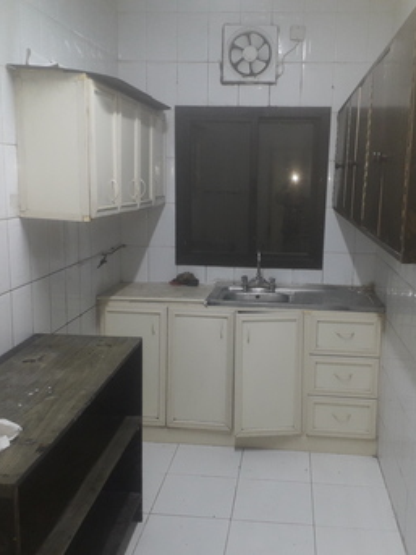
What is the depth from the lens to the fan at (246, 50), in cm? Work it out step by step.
Edge pixels: (249, 24), (249, 83)
True span parallel to the image plane ≈ 37.5 cm
Apparent span = 83 - 24 = 59 px
Focal length ≈ 580 px
Distance = focal length * true span / apparent span = 580 * 37.5 / 59 = 368.6 cm
